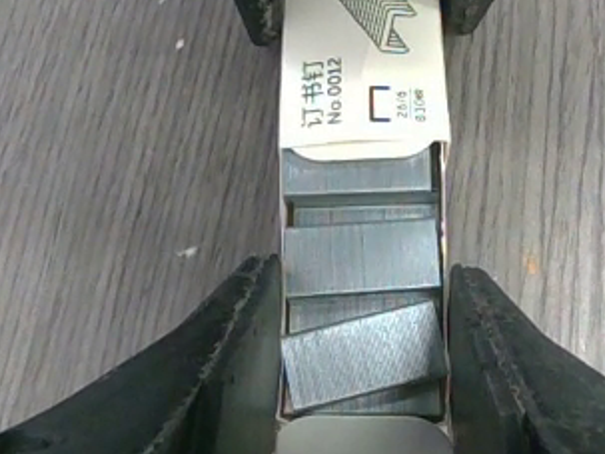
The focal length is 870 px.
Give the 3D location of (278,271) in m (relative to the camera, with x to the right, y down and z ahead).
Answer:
(-0.003, 0.006, 0.125)

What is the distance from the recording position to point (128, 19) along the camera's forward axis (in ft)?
0.595

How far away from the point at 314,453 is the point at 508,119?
0.246 ft

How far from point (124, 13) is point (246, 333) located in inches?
4.06

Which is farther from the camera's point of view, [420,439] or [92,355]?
[92,355]

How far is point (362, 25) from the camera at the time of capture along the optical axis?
15.3 centimetres

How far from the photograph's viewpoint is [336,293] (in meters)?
0.145

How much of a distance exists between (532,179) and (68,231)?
8.9cm

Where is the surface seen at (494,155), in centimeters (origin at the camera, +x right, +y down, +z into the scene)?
(3.8, -1.4, 16.7)

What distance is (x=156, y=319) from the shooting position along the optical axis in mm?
162

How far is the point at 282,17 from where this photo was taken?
162 mm

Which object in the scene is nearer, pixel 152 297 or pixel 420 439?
pixel 420 439

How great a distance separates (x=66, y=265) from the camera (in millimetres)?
166

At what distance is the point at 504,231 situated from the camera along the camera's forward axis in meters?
0.162

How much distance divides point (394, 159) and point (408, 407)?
0.135ft

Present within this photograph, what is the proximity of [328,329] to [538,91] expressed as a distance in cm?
6.8

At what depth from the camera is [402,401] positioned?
13.9 centimetres

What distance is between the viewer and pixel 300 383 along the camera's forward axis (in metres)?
0.141

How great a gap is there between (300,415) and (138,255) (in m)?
0.047

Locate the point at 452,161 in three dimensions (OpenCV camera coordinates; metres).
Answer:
(0.030, -0.013, 0.167)
